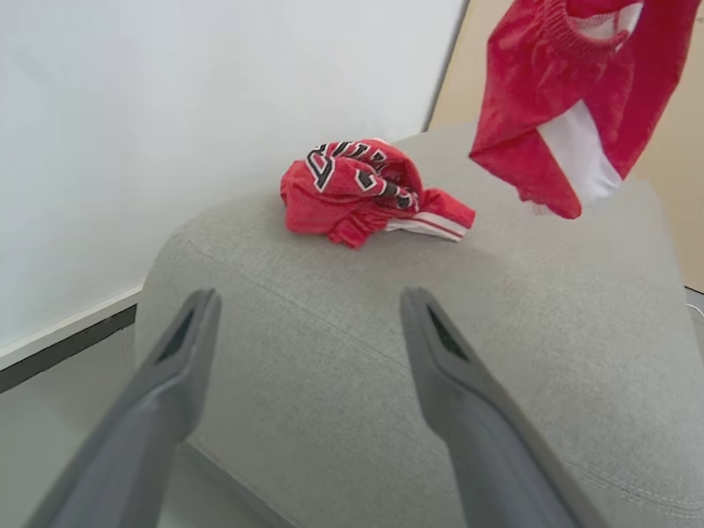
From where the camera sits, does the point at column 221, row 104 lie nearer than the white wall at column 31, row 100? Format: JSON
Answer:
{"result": false}
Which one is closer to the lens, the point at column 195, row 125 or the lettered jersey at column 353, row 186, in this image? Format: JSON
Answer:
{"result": "lettered jersey at column 353, row 186"}
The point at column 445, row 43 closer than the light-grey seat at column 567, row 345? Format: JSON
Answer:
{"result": false}
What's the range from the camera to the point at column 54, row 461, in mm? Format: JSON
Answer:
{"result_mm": 522}
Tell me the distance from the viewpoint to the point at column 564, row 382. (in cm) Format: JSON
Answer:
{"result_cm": 36.9}
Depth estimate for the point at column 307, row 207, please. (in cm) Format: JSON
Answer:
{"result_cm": 42.6}
